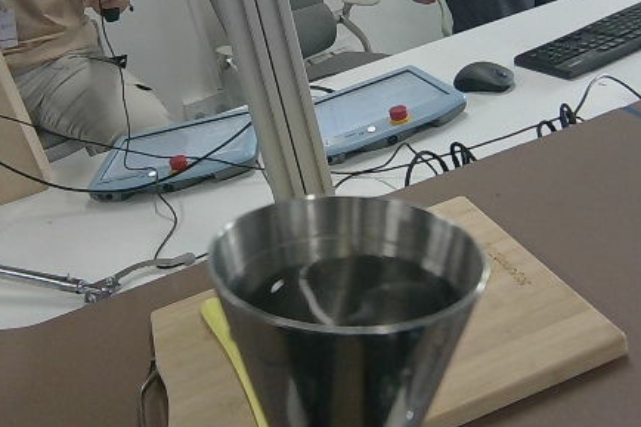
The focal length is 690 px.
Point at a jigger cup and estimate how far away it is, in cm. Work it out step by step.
Pixel: (344, 343)
Opposite edges: (232, 336), (458, 336)
Size in pixels = 458 - 232 = 226 px
Physical size: about 6.6 cm
Distance from the camera = focal length * physical size / size in pixels = 690 * 6.6 / 226 = 20.2 cm
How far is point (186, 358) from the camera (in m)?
0.573
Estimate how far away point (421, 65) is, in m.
1.370
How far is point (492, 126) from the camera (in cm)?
107.4
